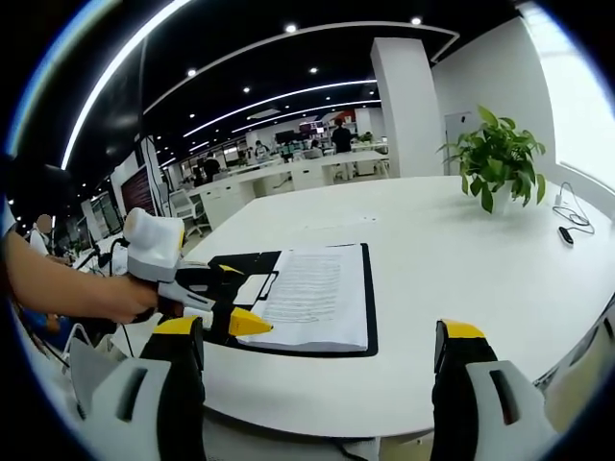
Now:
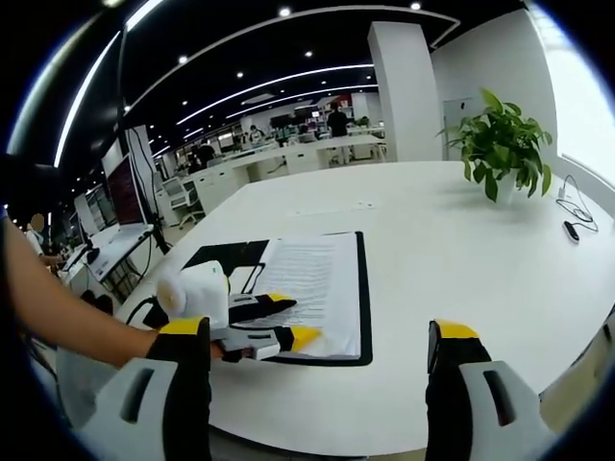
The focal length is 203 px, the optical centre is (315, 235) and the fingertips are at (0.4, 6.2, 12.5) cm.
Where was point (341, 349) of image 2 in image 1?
[349, 342]
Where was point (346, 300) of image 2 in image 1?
[353, 301]
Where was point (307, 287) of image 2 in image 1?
[317, 290]
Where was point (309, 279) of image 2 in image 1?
[320, 283]
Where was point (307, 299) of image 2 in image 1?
[319, 299]
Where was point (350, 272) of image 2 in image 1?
[356, 278]
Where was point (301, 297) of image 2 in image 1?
[313, 298]
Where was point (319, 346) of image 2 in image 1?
[330, 339]
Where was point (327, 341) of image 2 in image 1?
[337, 335]
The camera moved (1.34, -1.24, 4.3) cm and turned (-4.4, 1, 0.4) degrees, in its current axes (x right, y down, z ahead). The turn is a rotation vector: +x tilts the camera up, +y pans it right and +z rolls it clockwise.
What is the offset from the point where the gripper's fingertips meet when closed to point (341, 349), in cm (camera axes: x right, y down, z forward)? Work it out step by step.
Match in image 1: (349, 342)
Lens distortion: significant, but it mostly cancels in the depth
Corrected for the turn = (349, 342) rotated by (4.4, -1, -0.4) degrees = (345, 322)
Shift in y = 322 − 349 = -27 px
Pixels from centre = 322 − 235 = 87 px
Depth = (focal length × move down − pixels from centre × move ahead) ÷ shift = (203 × (-1.24) − 87 × 4.3) ÷ (-27) = (-251.72 − 374.1) ÷ (-27) = -625.82 ÷ (-27) = 23.2 cm
Right of the camera ≈ 3.4 cm
Down from the camera ≈ 14.7 cm
Offset = (right, down, depth) − fingertips = (3.4, 14.7, 23.2) − (0.4, 6.2, 12.5) = (3.0, 8.5, 10.7) cm
Between the fingers? no
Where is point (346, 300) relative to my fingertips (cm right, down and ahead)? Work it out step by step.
Match in image 1: (353, 301)
Lens distortion: small
Corrected for the turn = (353, 301) rotated by (4.4, -1, -0.4) degrees = (349, 284)
Shift in y = 284 − 300 = -16 px
Pixels from centre = 284 − 235 = 49 px
Depth = (focal length × move down − pixels from centre × move ahead) ÷ shift = (203 × (-1.24) − 49 × 4.3) ÷ (-16) = (-251.72 − 210.7) ÷ (-16) = -462.42 ÷ (-16) = 28.9 cm
Right of the camera ≈ 4.7 cm
Down from the camera ≈ 9.5 cm
Offset = (right, down, depth) − fingertips = (4.7, 9.5, 28.9) − (0.4, 6.2, 12.5) = (4.3, 3.3, 16.4) cm
Between the fingers? no
